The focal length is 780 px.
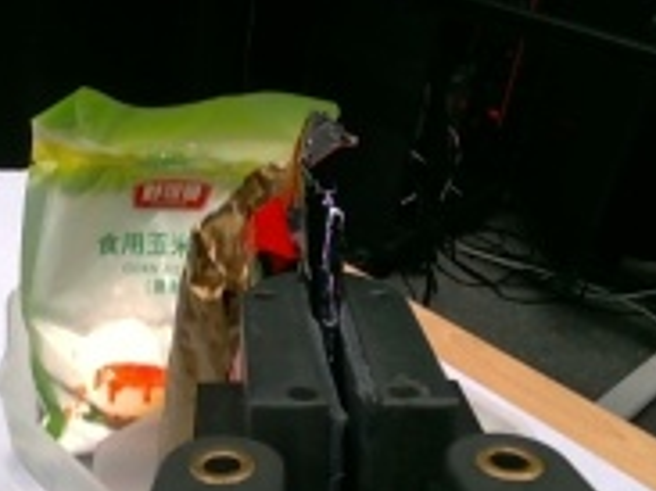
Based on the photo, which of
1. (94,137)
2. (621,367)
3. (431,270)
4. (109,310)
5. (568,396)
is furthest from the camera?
(431,270)

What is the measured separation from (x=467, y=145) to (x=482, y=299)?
0.45 m

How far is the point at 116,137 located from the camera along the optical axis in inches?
13.36

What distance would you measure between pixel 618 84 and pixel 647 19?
171 millimetres

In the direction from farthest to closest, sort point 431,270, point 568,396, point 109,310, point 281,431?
1. point 431,270
2. point 568,396
3. point 109,310
4. point 281,431

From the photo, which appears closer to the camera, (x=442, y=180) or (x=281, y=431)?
(x=281, y=431)

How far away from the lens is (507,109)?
220.0 centimetres

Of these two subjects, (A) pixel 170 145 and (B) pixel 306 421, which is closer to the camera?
(B) pixel 306 421

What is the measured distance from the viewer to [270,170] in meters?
0.30

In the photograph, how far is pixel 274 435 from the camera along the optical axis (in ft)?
0.25

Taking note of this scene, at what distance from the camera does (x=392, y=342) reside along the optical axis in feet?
0.30

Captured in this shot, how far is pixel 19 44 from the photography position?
1324 millimetres

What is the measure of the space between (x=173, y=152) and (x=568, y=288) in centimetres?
174.1

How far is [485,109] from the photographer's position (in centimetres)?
216.4

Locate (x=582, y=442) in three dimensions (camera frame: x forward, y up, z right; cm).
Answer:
(51.4, -12.7, 16.2)

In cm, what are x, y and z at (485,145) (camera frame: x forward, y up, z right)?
(220.9, 27.3, 42.5)

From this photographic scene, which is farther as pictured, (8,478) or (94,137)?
(8,478)

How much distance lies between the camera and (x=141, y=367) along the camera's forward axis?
0.37 metres

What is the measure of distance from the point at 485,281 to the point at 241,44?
33.99 inches

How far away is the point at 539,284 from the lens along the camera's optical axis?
2028 millimetres

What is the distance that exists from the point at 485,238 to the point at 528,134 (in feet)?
0.99

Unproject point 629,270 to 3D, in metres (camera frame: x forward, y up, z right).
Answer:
(2.096, -0.068, 0.769)

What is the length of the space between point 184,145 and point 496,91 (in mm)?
1925
